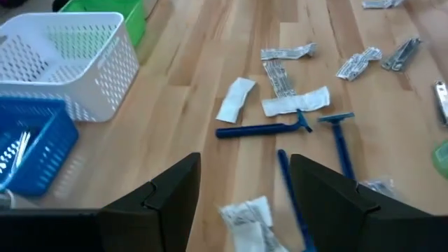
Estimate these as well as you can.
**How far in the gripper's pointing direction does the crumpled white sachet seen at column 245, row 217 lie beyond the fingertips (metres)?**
0.080 m

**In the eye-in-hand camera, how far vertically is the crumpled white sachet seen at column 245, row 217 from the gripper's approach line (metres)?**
0.101 m down

